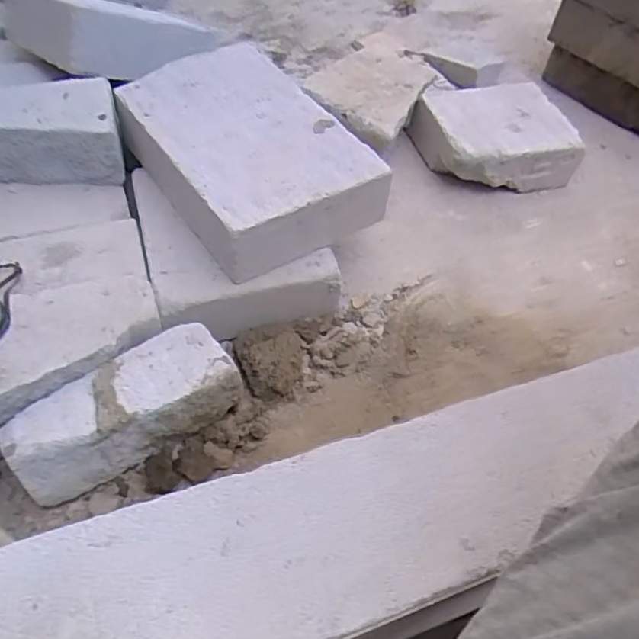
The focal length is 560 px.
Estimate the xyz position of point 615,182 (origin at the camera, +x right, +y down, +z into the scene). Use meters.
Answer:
(0.459, -0.212, 0.874)

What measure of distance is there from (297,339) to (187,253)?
5.94 inches

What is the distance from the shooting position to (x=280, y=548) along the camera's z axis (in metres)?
0.30

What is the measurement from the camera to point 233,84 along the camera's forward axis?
68.0cm

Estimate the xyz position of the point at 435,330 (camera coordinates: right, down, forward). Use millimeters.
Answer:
(138, 13, 673)

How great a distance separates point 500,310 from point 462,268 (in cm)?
7.8

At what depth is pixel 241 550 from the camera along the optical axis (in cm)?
30.1

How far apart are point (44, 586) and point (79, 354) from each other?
0.809 feet

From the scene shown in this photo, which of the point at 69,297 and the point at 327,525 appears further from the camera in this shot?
the point at 69,297

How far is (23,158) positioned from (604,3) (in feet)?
2.85

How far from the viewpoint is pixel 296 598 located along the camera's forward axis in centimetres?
28.8

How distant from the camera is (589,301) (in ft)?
2.35

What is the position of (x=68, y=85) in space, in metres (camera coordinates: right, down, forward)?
(-0.291, -0.272, 0.654)

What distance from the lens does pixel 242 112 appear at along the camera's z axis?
2.124 feet

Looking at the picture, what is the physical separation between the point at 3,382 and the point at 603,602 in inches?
17.71

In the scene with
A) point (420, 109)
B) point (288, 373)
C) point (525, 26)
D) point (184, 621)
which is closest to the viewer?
point (184, 621)

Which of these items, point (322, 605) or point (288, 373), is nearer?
point (322, 605)

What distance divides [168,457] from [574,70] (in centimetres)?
95.8

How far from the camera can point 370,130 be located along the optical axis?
0.79m

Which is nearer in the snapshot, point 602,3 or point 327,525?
point 327,525

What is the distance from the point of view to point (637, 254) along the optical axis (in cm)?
78.1

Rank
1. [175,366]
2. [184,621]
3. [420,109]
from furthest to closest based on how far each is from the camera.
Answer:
[420,109]
[175,366]
[184,621]

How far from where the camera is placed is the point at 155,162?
0.64 meters
